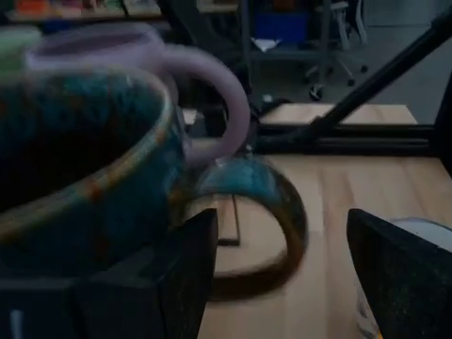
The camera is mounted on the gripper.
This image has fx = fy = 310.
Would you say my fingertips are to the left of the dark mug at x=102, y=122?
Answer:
no
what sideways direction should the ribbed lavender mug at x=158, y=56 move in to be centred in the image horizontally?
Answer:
right
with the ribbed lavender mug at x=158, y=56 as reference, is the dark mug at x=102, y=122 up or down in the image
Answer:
down
